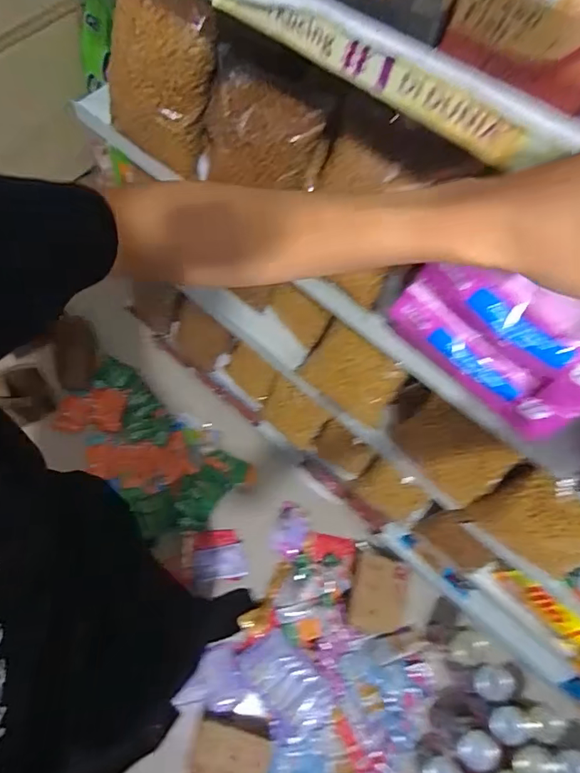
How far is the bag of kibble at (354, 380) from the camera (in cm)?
79.9
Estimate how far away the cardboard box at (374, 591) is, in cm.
122.4
